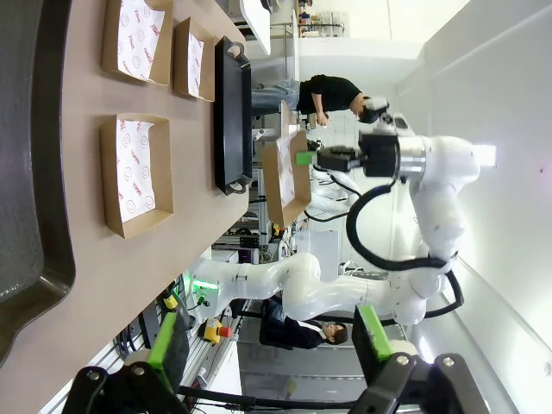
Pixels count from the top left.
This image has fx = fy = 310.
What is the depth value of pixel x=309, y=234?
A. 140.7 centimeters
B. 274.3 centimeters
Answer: B.
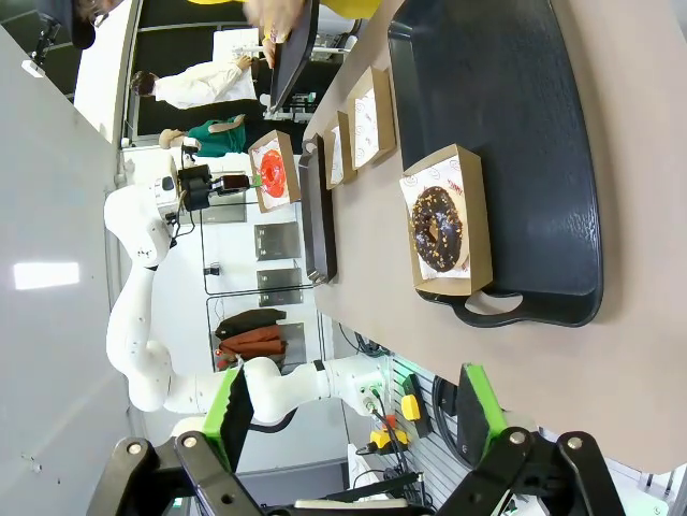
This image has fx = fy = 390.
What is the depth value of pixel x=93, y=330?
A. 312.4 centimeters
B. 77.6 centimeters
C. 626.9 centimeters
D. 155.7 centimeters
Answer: A.
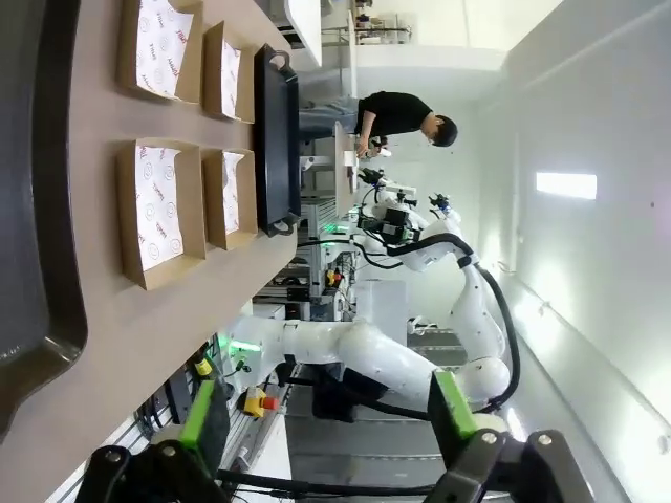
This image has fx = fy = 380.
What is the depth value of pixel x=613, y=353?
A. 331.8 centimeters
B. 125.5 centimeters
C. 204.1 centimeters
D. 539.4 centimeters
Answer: C.
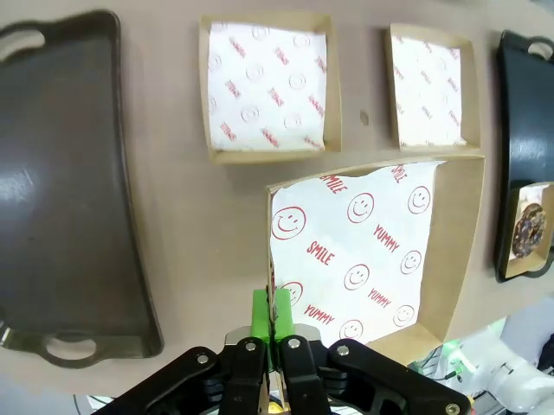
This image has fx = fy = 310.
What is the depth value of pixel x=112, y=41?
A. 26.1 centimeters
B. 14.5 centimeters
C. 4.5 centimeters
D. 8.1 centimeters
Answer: A.
